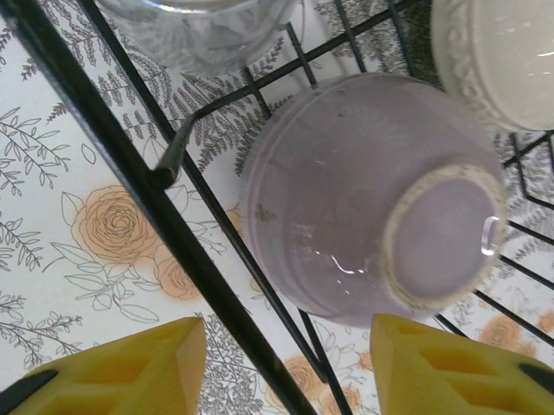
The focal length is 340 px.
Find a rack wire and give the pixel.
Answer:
(130, 173)

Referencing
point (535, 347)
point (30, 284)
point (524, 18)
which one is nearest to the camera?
point (524, 18)

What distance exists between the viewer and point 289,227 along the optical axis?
0.117 m

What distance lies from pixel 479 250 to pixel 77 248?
171 mm

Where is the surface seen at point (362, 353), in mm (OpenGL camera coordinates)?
(56, -99, -229)

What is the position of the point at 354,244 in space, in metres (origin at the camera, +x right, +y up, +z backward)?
(0.024, -0.012, -0.107)

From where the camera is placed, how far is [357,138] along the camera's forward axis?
111 mm

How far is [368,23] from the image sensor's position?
0.173 meters

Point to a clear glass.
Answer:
(200, 30)

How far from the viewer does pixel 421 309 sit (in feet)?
0.376

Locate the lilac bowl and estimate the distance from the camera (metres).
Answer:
(363, 190), 0.105 metres

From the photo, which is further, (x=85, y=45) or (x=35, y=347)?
(x=35, y=347)

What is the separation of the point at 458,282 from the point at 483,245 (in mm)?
15

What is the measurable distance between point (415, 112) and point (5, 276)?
0.612 ft

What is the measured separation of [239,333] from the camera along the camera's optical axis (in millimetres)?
66

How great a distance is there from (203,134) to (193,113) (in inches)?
0.44

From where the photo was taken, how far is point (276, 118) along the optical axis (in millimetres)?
140

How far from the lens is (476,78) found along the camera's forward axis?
152mm

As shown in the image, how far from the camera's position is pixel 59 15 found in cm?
13.7

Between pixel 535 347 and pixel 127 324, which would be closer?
pixel 127 324
